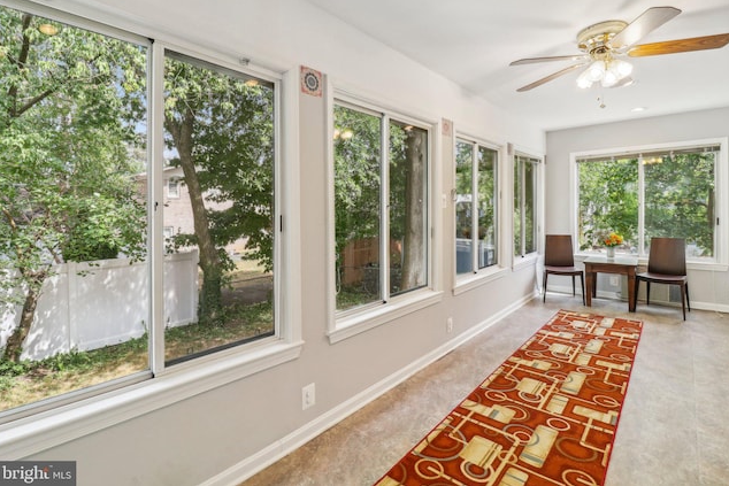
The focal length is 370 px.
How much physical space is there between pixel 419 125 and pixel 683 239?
13.6 feet

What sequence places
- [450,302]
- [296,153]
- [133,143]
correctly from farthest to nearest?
[450,302], [296,153], [133,143]

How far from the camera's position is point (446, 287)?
11.1 feet

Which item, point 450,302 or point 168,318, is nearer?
point 168,318

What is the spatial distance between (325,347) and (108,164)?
1454 mm

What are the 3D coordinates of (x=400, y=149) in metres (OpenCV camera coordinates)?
(0.29, -0.75, 2.94)

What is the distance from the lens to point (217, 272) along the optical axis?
6.17ft

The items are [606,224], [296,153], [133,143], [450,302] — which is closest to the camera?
[133,143]

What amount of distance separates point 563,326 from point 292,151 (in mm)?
3715

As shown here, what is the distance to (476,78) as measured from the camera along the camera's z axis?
3.36 m

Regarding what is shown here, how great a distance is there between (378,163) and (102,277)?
6.13ft

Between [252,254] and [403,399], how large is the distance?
1.47 metres

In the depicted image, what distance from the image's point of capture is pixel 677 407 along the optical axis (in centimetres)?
244

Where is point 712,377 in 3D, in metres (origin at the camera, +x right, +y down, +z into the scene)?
(2.71, 1.05, 2.87)

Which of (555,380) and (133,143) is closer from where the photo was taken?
(133,143)

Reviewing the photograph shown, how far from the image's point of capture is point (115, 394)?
4.78 feet

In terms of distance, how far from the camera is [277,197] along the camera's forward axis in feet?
6.67

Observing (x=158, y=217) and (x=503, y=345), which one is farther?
(x=503, y=345)

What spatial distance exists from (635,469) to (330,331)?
174 centimetres

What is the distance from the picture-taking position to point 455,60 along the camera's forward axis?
2958mm

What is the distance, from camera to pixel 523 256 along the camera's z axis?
5137 millimetres

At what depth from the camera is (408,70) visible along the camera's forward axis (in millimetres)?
2871

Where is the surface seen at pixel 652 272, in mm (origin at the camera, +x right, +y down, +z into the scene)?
(3779, 392, 4825)
